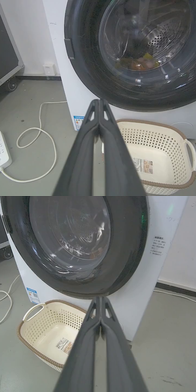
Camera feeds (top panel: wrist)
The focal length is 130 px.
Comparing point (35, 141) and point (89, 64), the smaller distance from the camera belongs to point (89, 64).
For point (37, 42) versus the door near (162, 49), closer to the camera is the door near (162, 49).
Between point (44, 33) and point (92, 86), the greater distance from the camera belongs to point (44, 33).
